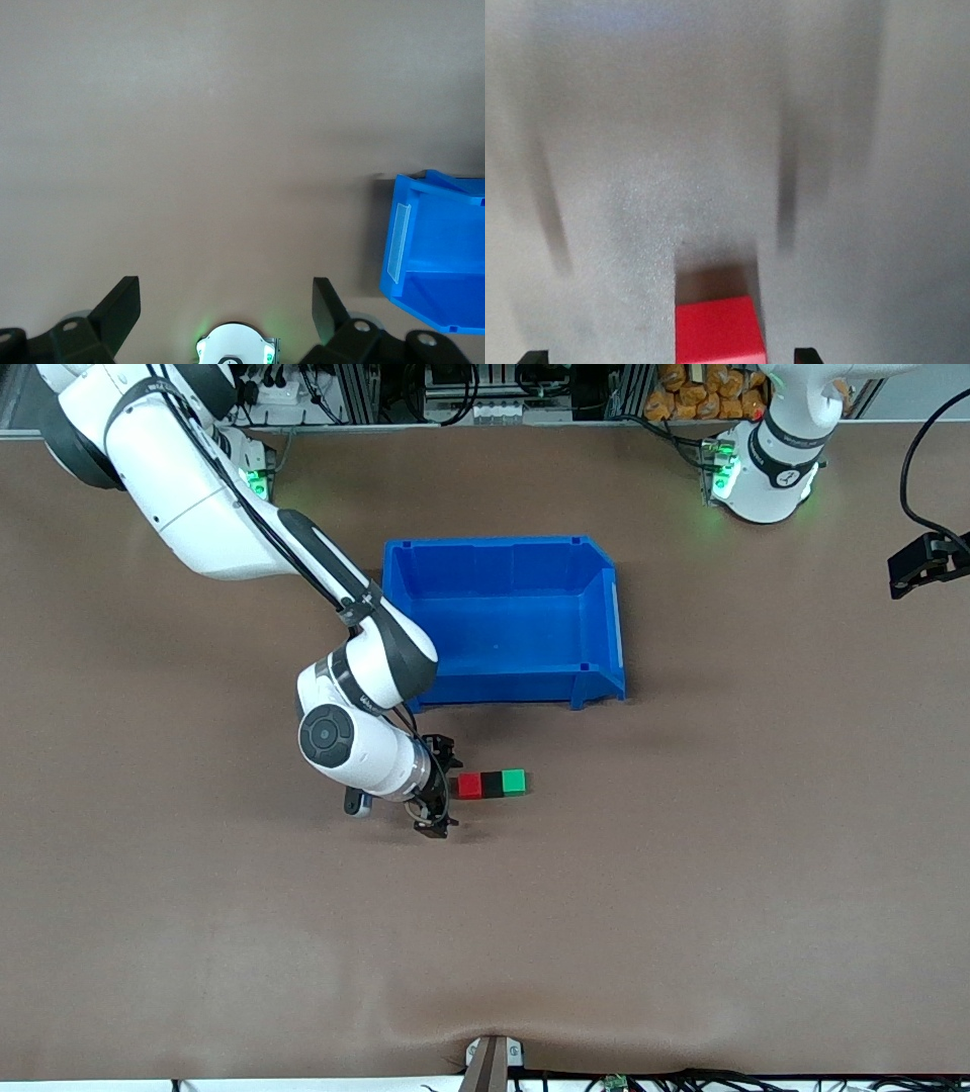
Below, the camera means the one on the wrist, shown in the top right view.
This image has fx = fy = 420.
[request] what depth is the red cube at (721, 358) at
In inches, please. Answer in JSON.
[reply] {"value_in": 6.1}
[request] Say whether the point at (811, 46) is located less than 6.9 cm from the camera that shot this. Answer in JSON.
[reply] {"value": false}
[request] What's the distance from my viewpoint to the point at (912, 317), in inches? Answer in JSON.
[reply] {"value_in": 8.1}
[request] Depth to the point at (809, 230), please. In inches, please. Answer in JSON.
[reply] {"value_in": 7.0}
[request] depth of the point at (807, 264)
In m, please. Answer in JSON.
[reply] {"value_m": 0.185}
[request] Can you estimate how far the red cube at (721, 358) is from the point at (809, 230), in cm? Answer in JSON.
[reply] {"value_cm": 6.4}
